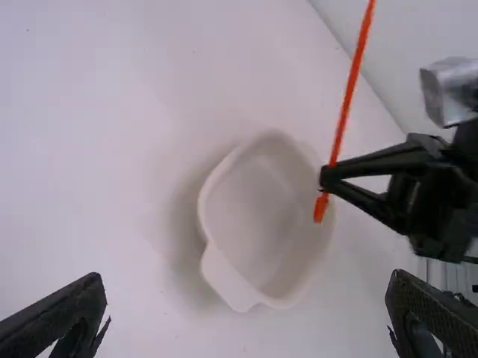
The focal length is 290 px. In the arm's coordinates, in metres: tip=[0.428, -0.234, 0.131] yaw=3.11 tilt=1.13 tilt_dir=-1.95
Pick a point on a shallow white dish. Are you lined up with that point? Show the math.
Shallow white dish: pixel (266, 246)
Where the gripper would land if it went straight down: (115, 327)
Gap right in the image ≈ 0.141 m
Gap up in the image ≈ 0.089 m
Image right, in the arm's axes = (cos(yaw), sin(yaw)) = (cos(3.11), sin(3.11)) = (-1.000, 0.032)
Image up, in the arm's axes = (-sin(yaw), cos(yaw)) = (-0.032, -1.000)
Move = gap right × image right + gap up × image up = 0.141 × (-1.000, 0.032) + 0.089 × (-0.032, -1.000) = (-0.144, -0.084) m
Goal = tip + move = (0.428, -0.234) + (-0.144, -0.084) = (0.284, -0.318) m
Length of the move = √((-0.144)² + (-0.084)²) = 0.167 m
Lined up (within 0.02 m)? 0.167 ≥ 0.02, so no
